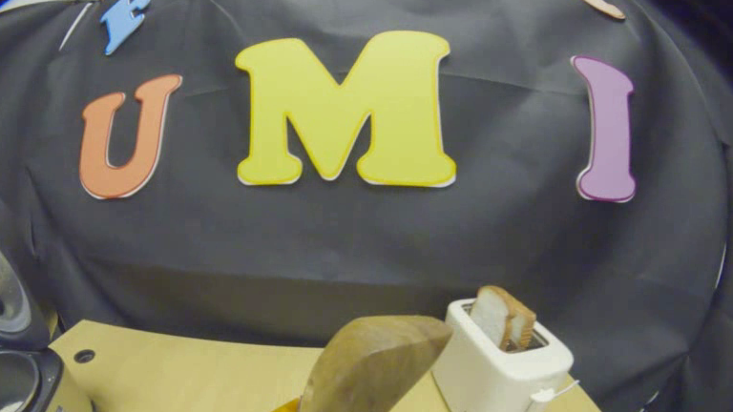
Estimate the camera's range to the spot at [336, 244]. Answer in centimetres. 50.4cm
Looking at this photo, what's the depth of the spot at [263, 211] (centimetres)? 51.1cm
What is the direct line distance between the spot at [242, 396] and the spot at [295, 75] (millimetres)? 603mm
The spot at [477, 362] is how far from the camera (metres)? 0.336m
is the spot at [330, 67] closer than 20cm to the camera no
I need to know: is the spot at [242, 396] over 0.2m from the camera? yes
